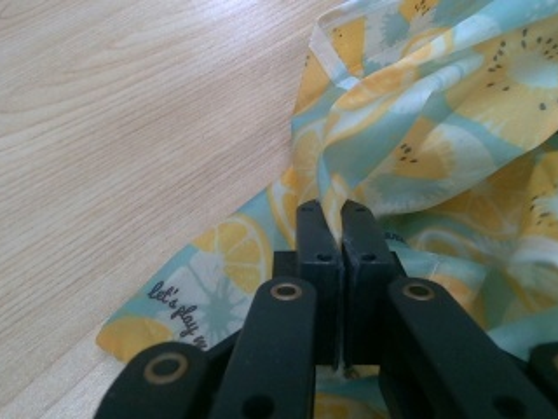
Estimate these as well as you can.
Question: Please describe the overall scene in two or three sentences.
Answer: A black two-fingered gripper is positioned at a crumpled cloth printed with yellow fruit on a light blue-green background. The cloth lies on a pale wood-grain surface, the left part of which is clear.

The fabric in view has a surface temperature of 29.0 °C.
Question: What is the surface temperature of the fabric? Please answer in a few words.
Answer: 29.0 °C

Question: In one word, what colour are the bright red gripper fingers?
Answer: Black

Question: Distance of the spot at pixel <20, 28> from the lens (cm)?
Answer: 18.1

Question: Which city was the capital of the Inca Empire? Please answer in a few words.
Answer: Cusco

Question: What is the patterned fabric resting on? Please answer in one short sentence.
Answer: The patterned fabric is resting on a surface with a light wood grain.

